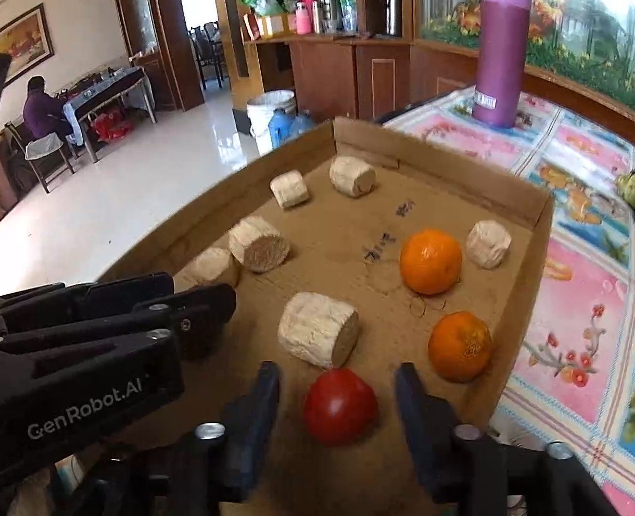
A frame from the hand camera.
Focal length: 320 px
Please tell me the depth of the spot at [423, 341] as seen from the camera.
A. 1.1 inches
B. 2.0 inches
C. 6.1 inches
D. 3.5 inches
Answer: C. 6.1 inches
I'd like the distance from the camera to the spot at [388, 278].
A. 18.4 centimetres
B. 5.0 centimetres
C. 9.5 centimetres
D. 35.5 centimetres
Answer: A. 18.4 centimetres
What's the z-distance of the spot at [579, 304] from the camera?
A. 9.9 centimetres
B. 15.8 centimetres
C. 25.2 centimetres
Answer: B. 15.8 centimetres
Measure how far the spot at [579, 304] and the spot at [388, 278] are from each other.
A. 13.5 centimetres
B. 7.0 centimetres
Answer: A. 13.5 centimetres
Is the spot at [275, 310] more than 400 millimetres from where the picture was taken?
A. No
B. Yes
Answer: A. No
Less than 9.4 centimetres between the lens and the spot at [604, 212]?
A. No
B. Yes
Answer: A. No
